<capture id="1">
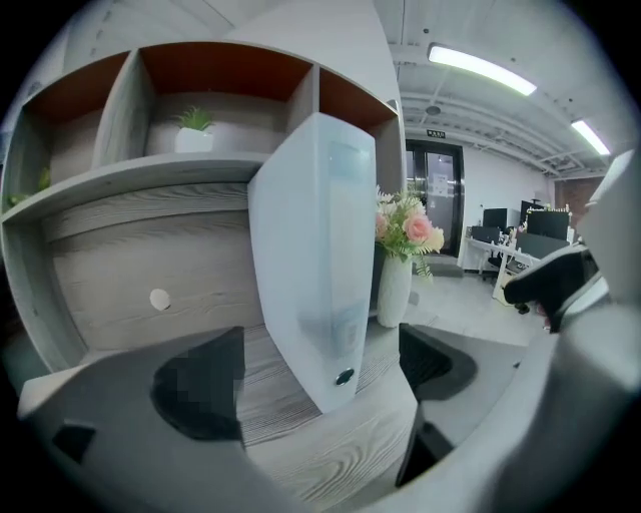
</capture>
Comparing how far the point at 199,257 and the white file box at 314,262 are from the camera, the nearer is the white file box at 314,262.
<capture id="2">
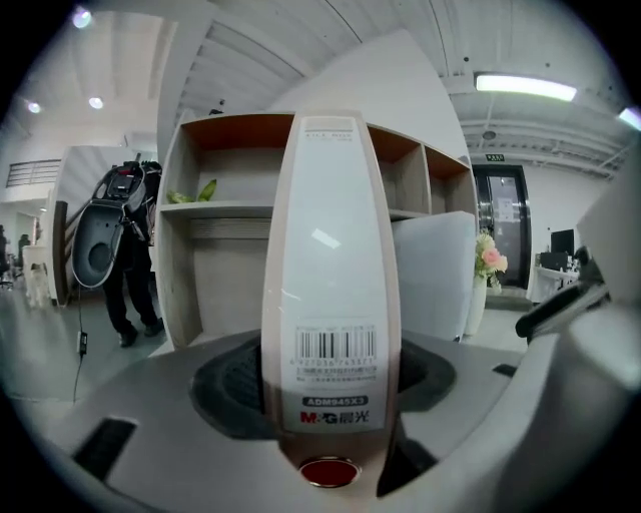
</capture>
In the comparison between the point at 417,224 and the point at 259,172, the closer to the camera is the point at 417,224.
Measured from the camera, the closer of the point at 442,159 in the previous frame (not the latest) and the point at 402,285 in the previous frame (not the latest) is the point at 402,285 in the previous frame (not the latest).
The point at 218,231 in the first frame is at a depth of 0.262 metres.
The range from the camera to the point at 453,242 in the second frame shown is 0.204 metres.
